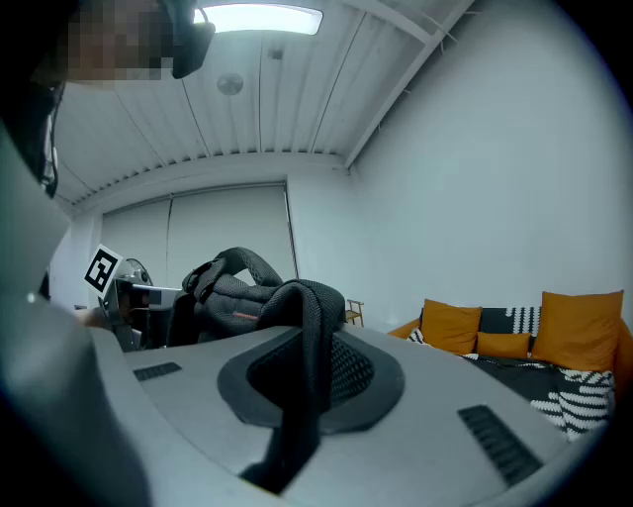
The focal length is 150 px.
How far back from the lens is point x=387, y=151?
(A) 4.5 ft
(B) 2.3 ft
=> (A)
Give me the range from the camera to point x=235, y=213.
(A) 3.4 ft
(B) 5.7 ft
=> (B)
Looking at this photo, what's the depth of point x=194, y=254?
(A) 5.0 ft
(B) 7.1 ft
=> (A)
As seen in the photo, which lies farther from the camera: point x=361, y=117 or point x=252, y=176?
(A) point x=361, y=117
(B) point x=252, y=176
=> (B)
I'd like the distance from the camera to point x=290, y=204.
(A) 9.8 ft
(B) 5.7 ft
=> (B)
